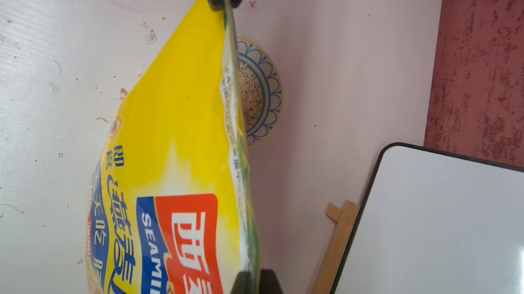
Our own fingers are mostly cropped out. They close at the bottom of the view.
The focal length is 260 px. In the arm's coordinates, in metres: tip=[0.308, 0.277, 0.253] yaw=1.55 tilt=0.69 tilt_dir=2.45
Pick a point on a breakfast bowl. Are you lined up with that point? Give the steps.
Breakfast bowl: pixel (273, 91)
Where the gripper would land if it went straight down: (254, 285)
Offset right in the image ≈ 0.119 m
Offset up in the image ≈ 0.123 m
Image right, in the arm's axes = (cos(yaw), sin(yaw)) = (cos(1.55), sin(1.55)) = (0.021, 1.000)
Image up, in the arm's axes = (-sin(yaw), cos(yaw)) = (-1.000, 0.021)
Move = offset right * image right + offset up * image up = 0.119 * (0.021, 1.000) + 0.123 * (-1.000, 0.021) = (-0.121, 0.122) m
Goal = tip + move = (0.308, 0.277) + (-0.121, 0.122) = (0.187, 0.399) m
Distance to move = sqrt((-0.121)^2 + 0.122^2) = 0.172 m
Lined up (within 0.02 m)? 0.172 >= 0.02, so no
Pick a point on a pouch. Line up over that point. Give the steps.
Pouch: pixel (176, 154)
Where the gripper would land if it went straight down: (254, 285)
Offset right in the image ≈ -0.021 m
Offset up in the image ≈ 0.046 m
Image right, in the arm's axes = (cos(yaw), sin(yaw)) = (cos(1.55), sin(1.55)) = (0.021, 1.000)
Image up, in the arm's axes = (-sin(yaw), cos(yaw)) = (-1.000, 0.021)
Move = offset right * image right + offset up * image up = -0.021 * (0.021, 1.000) + 0.046 * (-1.000, 0.021) = (-0.046, -0.020) m
Goal = tip + move = (0.308, 0.277) + (-0.046, -0.020) = (0.262, 0.257) m
Distance to move = sqrt((-0.046)^2 + (-0.020)^2) = 0.050 m
Lined up to begin with (within 0.02 m)? 0.050 >= 0.02, so no
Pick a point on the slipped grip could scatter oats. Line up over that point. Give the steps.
Slipped grip could scatter oats: pixel (250, 95)
Where the gripper would land if it went straight down: (254, 285)
Offset right in the image ≈ 0.094 m
Offset up in the image ≈ 0.118 m
Image right, in the arm's axes = (cos(yaw), sin(yaw)) = (cos(1.55), sin(1.55)) = (0.021, 1.000)
Image up, in the arm's axes = (-sin(yaw), cos(yaw)) = (-1.000, 0.021)
Move = offset right * image right + offset up * image up = 0.094 * (0.021, 1.000) + 0.118 * (-1.000, 0.021) = (-0.116, 0.096) m
Goal = tip + move = (0.308, 0.277) + (-0.116, 0.096) = (0.192, 0.373) m
Distance to move = sqrt((-0.116)^2 + 0.096^2) = 0.151 m
Lined up to begin with (within 0.02 m)? 0.151 >= 0.02, so no
